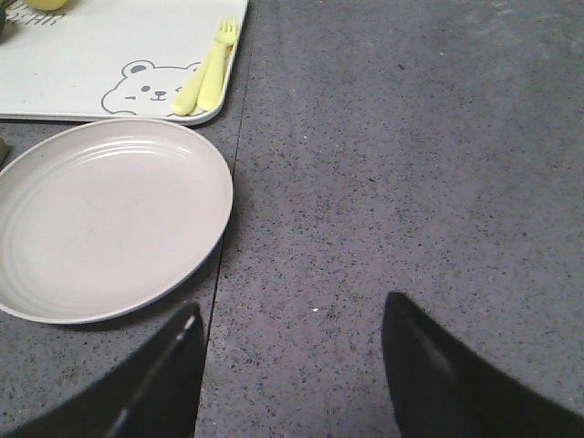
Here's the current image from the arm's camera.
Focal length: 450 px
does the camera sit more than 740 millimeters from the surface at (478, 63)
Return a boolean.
False
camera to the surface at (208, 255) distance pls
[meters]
0.315 meters
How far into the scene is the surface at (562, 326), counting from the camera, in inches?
12.1 inches
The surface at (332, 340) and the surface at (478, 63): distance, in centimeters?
36.4 centimeters
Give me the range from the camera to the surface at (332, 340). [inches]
11.9 inches
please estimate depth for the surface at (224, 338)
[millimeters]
306 millimeters
